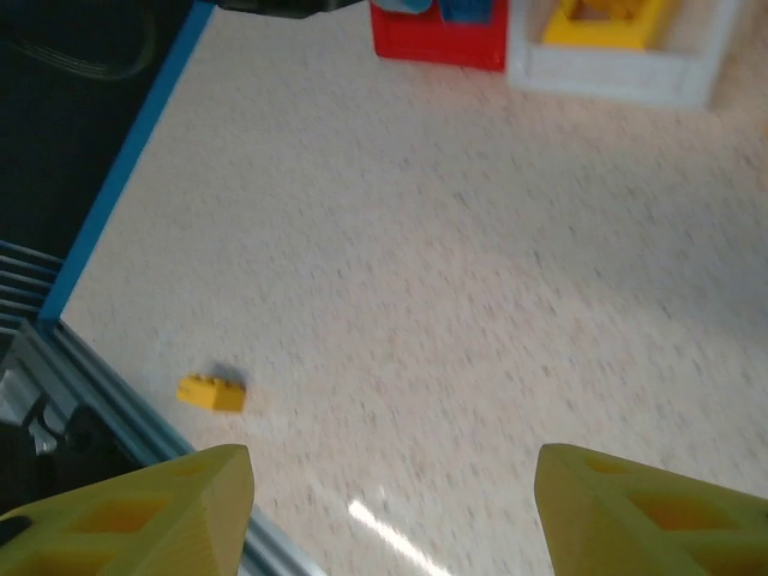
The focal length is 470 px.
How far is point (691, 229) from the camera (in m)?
0.26
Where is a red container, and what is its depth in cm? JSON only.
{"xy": [403, 36], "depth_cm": 36.1}
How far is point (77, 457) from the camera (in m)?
0.41
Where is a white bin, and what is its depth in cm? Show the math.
Pixel: (676, 77)
Edges: (508, 54), (725, 54)
Size in the image = 725 - 508 = 217 px
True size: about 11.9 cm
Distance from the camera = focal length * true size / size in the image = 470 * 11.9 / 217 = 25.8 cm
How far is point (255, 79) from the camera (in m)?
0.51
